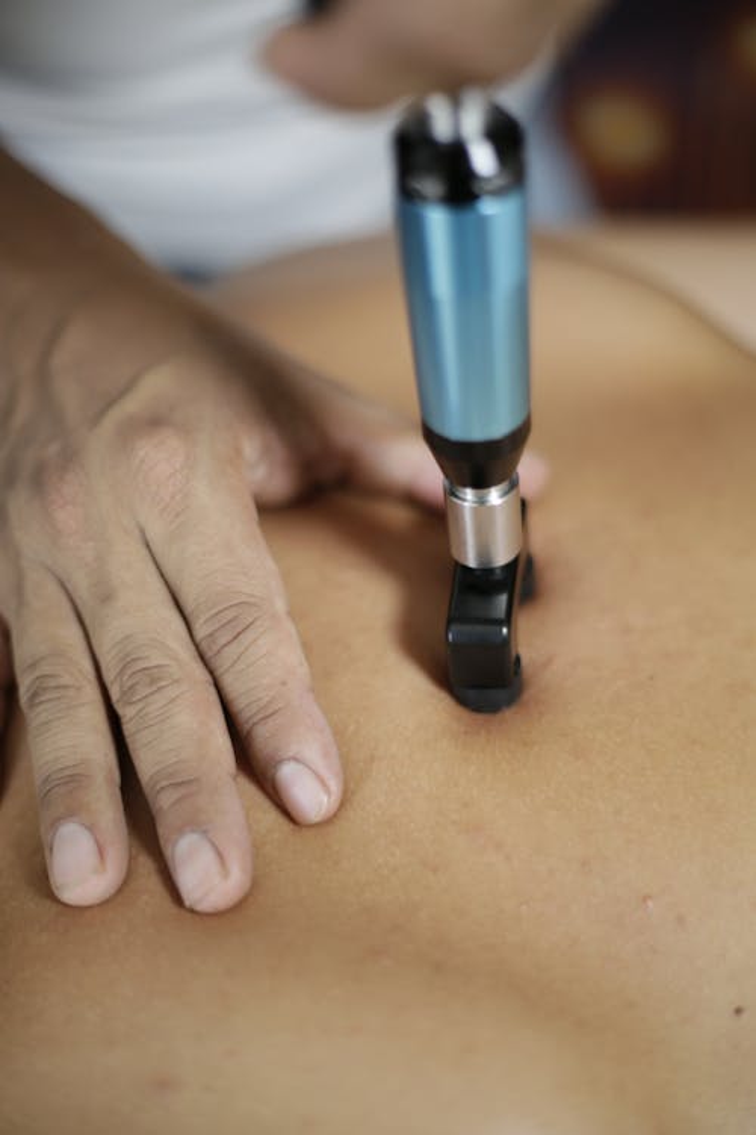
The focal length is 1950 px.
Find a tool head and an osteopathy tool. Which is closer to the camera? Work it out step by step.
Tool head: pixel (487, 633), depth ≈ 52.3 cm
Osteopathy tool: pixel (470, 366), depth ≈ 45.5 cm
Comparison: 45.5 < 52.3
Closer: osteopathy tool
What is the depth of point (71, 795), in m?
0.524
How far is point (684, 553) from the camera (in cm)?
58.6
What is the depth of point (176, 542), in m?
0.563
